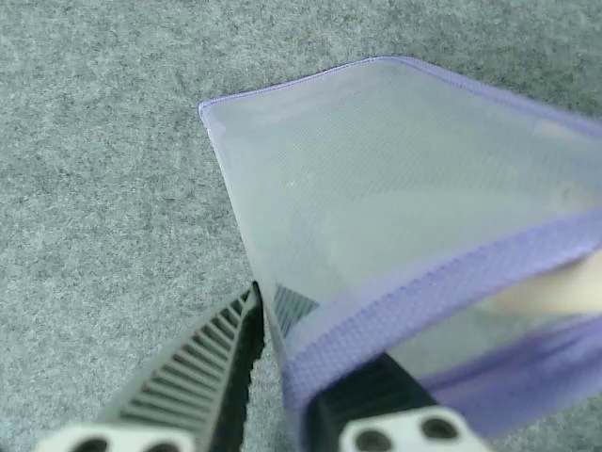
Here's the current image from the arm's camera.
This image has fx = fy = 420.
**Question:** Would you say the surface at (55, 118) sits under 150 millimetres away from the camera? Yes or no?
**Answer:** no

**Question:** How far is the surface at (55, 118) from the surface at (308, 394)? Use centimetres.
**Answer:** 24.8 centimetres

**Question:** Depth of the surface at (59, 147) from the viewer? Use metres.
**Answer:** 0.259 metres

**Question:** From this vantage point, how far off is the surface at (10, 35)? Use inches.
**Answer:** 10.2 inches

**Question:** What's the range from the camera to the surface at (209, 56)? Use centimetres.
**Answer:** 26.2 centimetres

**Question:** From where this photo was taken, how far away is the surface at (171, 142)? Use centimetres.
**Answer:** 26.1 centimetres

